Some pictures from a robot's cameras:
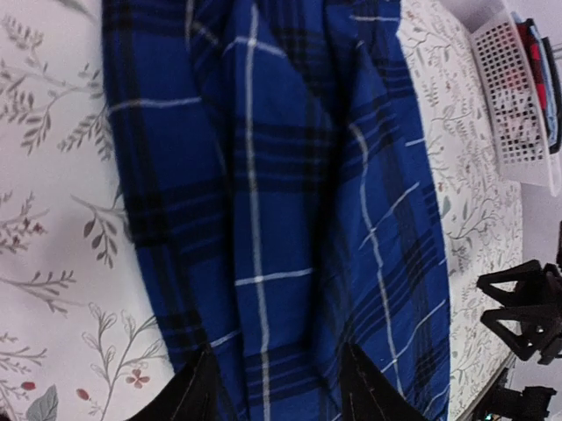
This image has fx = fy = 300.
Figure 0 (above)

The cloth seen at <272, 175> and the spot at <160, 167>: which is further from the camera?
The cloth seen at <272, 175>.
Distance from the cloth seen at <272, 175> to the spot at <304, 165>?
About 2.2 centimeters.
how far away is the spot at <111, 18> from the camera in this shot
About 12.3 centimeters.
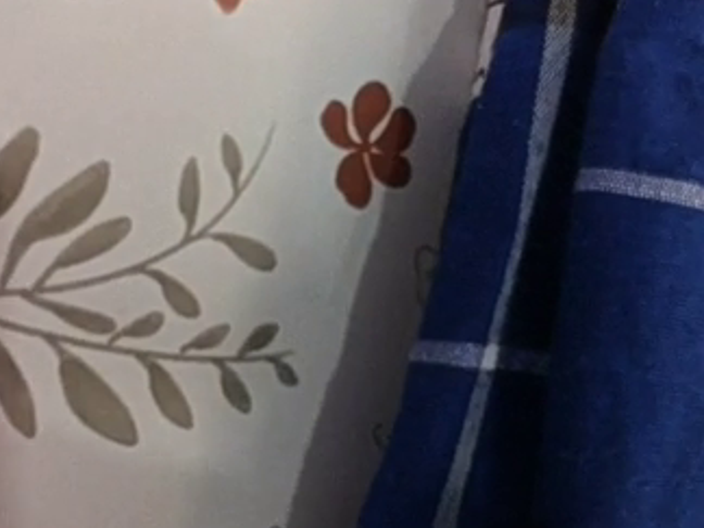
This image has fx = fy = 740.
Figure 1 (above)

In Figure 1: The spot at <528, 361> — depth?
About 9.3 centimeters.
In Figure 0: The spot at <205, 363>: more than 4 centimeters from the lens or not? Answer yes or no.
Yes.
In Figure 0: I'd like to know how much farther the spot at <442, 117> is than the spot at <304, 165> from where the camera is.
About 14.7 centimeters.
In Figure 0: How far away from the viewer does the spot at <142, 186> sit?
About 12.9 centimeters.
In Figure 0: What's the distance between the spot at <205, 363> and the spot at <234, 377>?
About 8.3 centimeters.
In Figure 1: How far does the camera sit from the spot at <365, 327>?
About 10.6 centimeters.
